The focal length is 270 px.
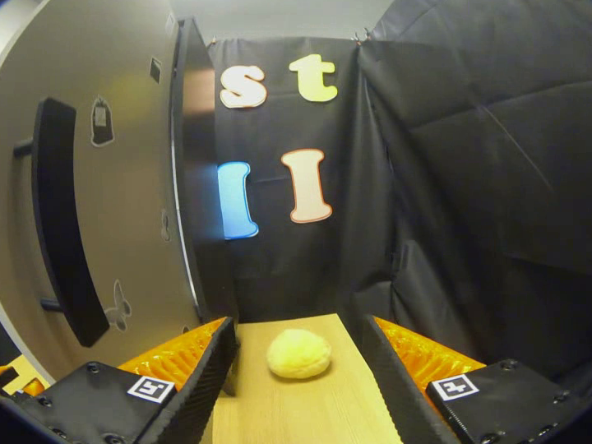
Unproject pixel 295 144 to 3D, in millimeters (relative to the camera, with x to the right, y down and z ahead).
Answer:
(-2, -334, 954)

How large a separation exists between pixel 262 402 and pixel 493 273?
25.35 inches

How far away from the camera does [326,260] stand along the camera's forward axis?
3.256 ft

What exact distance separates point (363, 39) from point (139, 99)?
1206 millimetres

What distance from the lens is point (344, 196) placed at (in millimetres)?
998

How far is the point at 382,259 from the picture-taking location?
99.2cm

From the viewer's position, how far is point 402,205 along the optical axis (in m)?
0.941

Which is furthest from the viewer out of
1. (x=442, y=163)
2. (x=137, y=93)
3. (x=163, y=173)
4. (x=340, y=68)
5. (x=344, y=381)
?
(x=340, y=68)

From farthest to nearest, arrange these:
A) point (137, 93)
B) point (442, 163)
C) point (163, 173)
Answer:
point (442, 163) > point (163, 173) > point (137, 93)

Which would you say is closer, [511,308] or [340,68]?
[511,308]

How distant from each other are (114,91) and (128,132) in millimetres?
58

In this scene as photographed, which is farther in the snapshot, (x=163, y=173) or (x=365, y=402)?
(x=365, y=402)

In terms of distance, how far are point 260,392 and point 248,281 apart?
1.654 feet

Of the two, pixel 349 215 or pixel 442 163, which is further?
pixel 349 215

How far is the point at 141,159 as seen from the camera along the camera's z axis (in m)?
0.266

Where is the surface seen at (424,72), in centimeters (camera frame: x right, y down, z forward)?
(37.4, -48.5, 57.5)

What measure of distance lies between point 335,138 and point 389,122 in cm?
22.6

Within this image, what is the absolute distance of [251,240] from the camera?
93.9cm

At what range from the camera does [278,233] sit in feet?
3.145

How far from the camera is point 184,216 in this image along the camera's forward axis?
0.395 m

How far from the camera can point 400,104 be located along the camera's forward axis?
2.460ft

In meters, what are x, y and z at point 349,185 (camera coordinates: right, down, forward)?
(0.210, -0.160, 0.994)

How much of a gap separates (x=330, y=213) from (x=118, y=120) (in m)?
0.845
